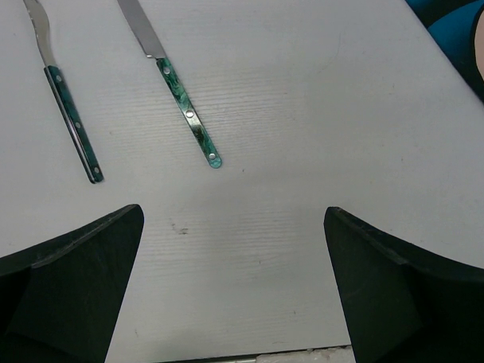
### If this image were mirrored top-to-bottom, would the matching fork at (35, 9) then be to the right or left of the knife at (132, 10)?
left

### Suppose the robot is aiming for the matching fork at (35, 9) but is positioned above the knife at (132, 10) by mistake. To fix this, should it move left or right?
left

